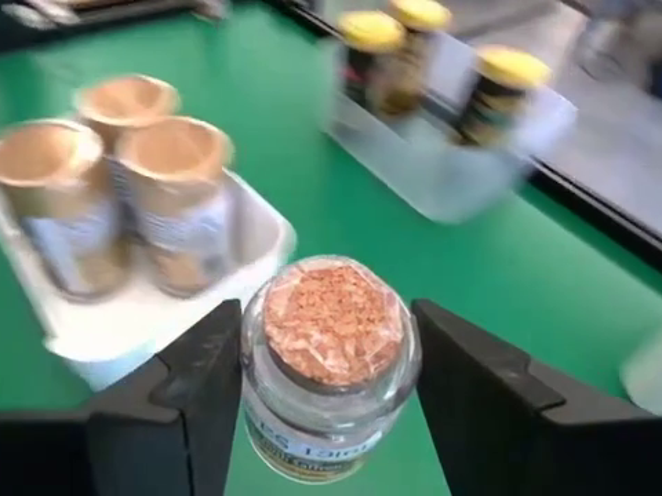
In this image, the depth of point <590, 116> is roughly 2.184 m.
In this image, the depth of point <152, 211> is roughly 0.249 m.
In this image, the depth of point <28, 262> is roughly 0.272 m.
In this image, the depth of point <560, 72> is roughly 2.463 m.
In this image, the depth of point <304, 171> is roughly 0.430 m.
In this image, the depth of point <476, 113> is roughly 0.386 m.
